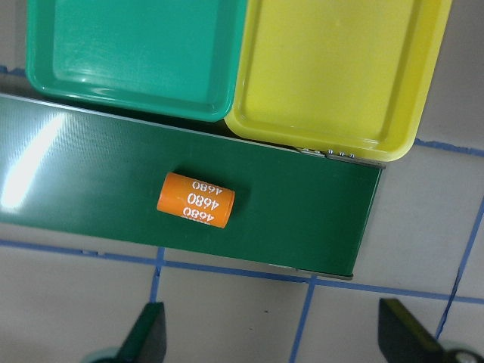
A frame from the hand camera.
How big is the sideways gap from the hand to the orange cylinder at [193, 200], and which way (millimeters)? 69 millimeters to the left
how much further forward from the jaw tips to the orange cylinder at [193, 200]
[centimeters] About 24.3 centimeters
